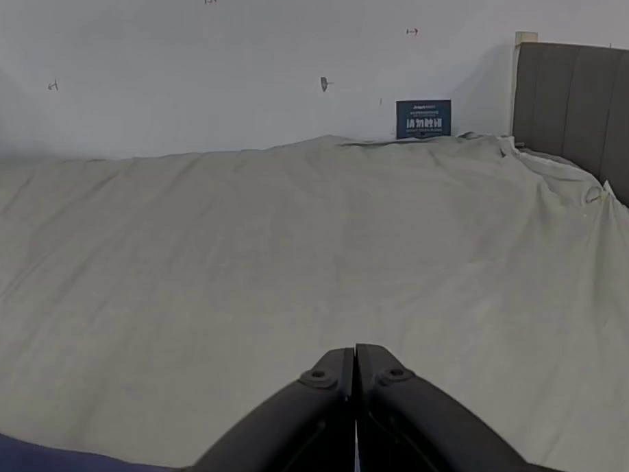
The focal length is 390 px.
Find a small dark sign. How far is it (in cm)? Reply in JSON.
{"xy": [418, 116], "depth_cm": 121.0}
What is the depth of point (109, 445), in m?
0.25
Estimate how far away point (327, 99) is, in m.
1.17
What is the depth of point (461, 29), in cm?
112.3
